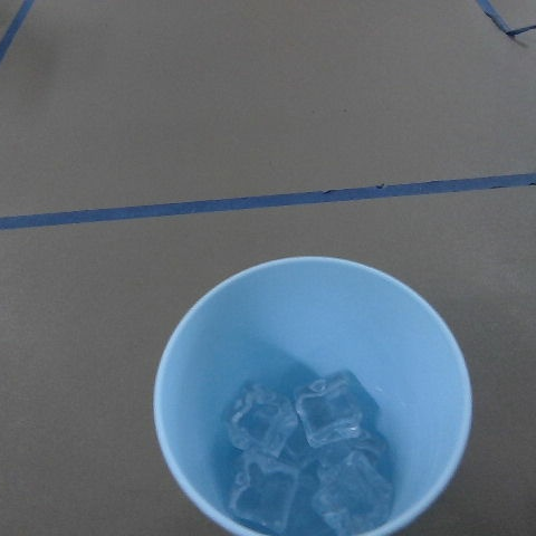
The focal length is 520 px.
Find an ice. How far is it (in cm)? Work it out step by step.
Pixel: (261, 418)
Endpoints: (234, 406), (289, 438)
Size in pixels = sqrt((289 - 234)^2 + (438 - 406)^2) = 64 px
True size ≈ 2.2 cm
Depth = focal length * true size / size in pixels = 520 * 2.2 / 64 = 17.9 cm
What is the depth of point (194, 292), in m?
0.254
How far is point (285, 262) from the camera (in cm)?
15.1
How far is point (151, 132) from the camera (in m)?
0.338
